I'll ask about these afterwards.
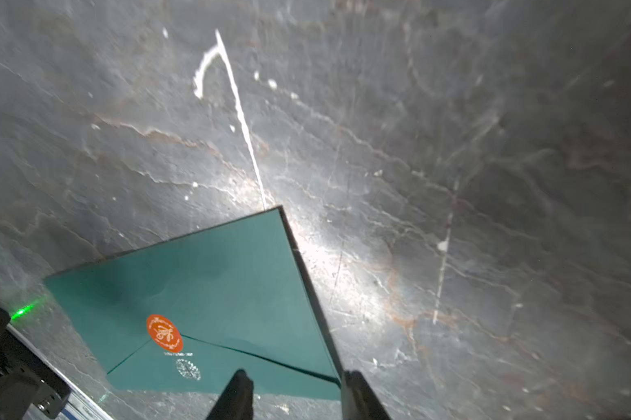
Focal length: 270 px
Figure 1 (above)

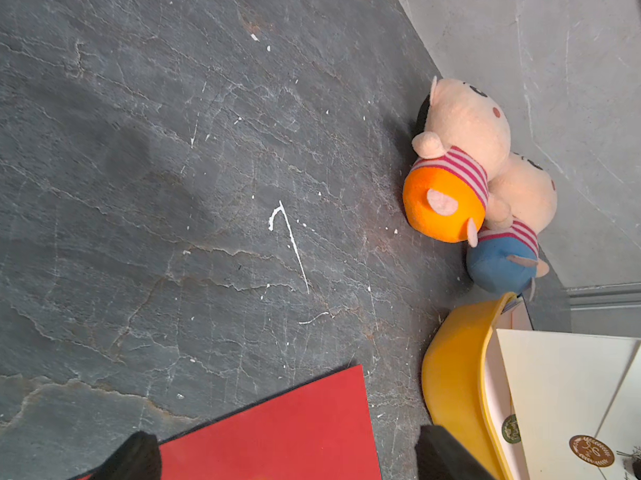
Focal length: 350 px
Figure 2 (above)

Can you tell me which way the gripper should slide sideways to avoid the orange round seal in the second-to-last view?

right

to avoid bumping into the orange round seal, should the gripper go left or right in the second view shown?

left

